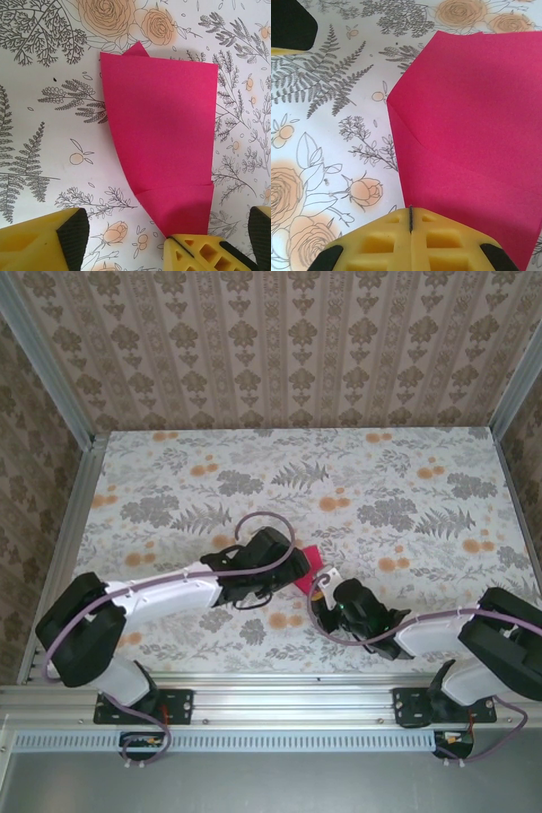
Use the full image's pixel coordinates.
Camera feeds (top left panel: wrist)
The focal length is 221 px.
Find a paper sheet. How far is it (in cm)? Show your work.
Location: (162, 130)
Edge pixels: (159, 58), (159, 228)
Apparent size = 228 − 58 = 170 px
True size ≈ 13.4 cm
Depth = focal length × true size / apparent size = 221 × 13.4 / 170 = 17.4 cm
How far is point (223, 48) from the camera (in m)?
0.210
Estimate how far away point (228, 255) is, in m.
0.151
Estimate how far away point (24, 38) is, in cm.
12.3
